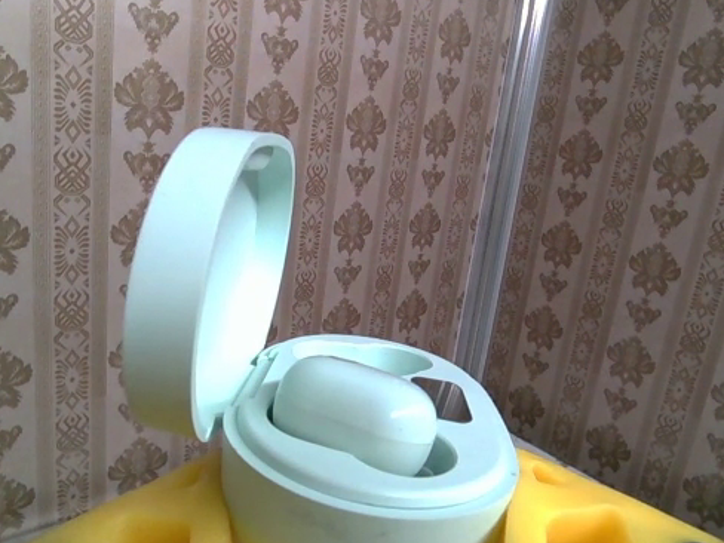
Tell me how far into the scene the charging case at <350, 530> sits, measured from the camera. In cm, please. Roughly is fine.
6 cm.

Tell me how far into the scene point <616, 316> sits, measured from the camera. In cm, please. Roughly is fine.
82 cm.

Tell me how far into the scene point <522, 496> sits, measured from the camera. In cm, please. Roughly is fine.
7 cm.

